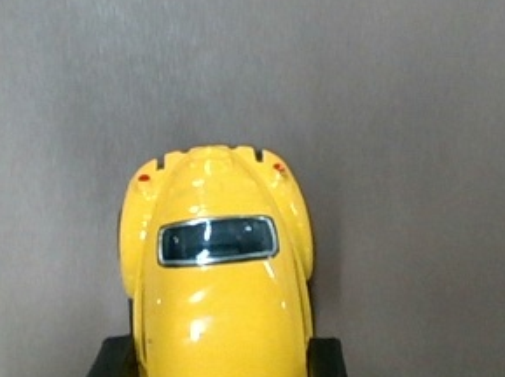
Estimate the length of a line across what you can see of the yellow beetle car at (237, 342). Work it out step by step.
Real span ≈ 3.9 cm
Opposite edges: (134, 348), (310, 338)
Apparent span = √((310 − 134)² + (348 − 338)²) = 176 px
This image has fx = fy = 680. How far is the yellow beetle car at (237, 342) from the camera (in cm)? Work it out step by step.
Depth = focal length × real span ÷ apparent span = 680 × 3.9 ÷ 176 = 15.1 cm
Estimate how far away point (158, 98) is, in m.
0.177
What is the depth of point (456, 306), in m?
0.178
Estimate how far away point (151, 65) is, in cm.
17.7
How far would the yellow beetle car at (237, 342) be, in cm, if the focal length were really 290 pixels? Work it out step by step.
Depth = focal length × real span ÷ apparent span = 290 × 3.9 ÷ 176 = 6.4 cm
